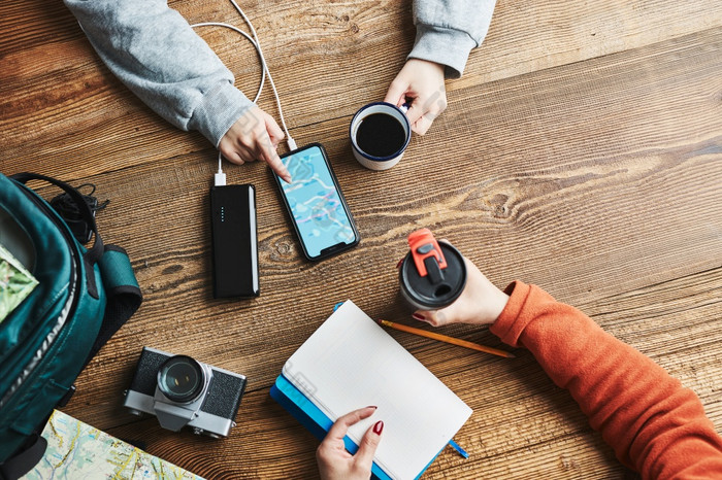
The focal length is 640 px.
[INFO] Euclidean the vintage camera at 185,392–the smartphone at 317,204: 28.4 centimeters
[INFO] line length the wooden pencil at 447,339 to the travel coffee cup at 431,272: 17.0 centimeters
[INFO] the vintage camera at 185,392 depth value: 73.7 centimeters
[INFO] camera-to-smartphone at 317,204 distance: 83.1 centimeters
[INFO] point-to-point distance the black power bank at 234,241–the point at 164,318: 13.3 centimeters
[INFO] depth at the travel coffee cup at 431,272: 66.8 centimeters
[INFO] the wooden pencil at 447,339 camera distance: 80.7 centimeters
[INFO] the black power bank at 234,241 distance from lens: 81.8 centimeters
